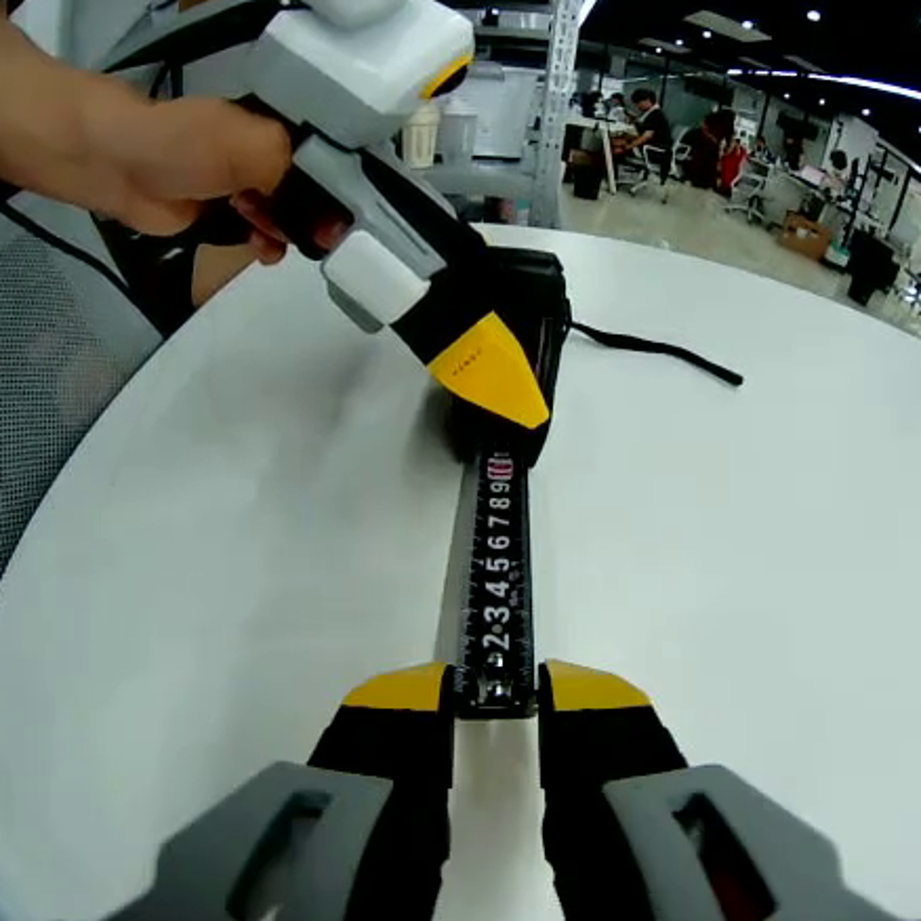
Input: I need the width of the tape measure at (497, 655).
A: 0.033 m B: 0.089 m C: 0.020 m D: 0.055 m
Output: C
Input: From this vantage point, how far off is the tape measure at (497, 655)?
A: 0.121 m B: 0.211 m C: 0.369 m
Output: A
